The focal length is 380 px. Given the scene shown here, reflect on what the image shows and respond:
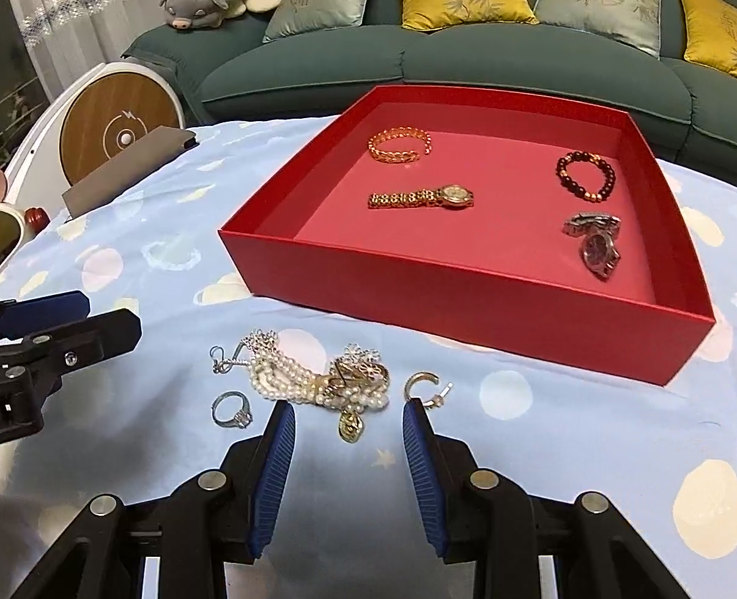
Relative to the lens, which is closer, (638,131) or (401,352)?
(401,352)

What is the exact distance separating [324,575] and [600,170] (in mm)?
336

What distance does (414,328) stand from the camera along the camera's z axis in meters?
0.181

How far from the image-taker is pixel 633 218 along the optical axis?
0.217m

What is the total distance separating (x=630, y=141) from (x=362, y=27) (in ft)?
3.491

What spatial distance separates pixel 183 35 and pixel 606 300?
4.684 ft

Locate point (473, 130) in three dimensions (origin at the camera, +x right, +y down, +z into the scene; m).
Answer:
(0.100, -0.159, 0.319)

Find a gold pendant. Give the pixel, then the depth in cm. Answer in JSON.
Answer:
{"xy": [350, 426], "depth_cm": 15.4}

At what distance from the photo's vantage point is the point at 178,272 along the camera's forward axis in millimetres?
251

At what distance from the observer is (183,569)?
0.046 m

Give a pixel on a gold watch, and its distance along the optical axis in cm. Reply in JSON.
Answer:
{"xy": [424, 196], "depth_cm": 25.2}

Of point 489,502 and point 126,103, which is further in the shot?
point 126,103

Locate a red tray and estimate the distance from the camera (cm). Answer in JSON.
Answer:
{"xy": [457, 293], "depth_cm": 15.1}

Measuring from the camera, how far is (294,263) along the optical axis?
0.179 meters

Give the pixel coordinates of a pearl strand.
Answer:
(306, 382)

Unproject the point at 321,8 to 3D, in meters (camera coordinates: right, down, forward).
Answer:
(-0.144, -1.003, 1.005)

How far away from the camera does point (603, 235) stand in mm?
181

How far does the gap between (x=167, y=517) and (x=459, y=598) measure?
0.105 metres

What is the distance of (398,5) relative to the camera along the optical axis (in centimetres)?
100.8

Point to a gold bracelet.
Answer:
(399, 144)

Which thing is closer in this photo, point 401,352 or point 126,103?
point 401,352

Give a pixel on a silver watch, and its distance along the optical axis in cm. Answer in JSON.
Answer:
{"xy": [595, 241], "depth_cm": 18.7}

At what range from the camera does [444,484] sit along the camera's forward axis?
75mm
